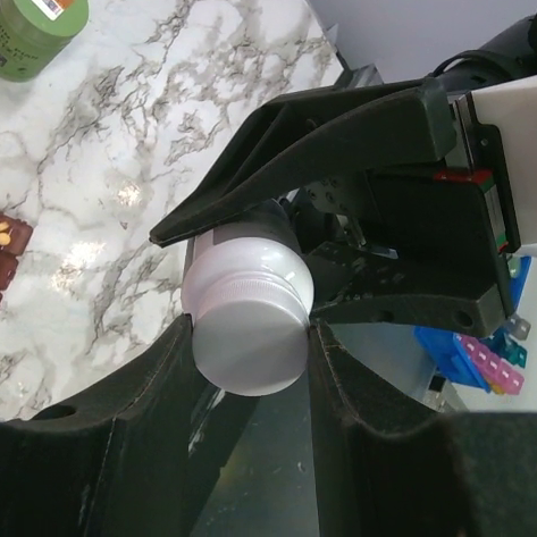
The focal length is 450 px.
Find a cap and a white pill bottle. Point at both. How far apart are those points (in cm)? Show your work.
Cap: at (251, 320), depth ≈ 13.6 cm
White pill bottle: at (249, 282), depth ≈ 14.1 cm
Offset across the image ≈ 1.2 cm
Depth offset = 14.1 - 13.6 = 0.5 cm
Total distance = sqrt(offset across the image^2 + depth offset^2) = sqrt(1.2^2 + 0.5^2) = 1.3 cm
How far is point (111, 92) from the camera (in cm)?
42.4
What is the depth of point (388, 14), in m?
0.619
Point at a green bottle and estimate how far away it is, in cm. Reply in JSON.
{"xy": [26, 26], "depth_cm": 28.4}
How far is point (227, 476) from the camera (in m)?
0.528
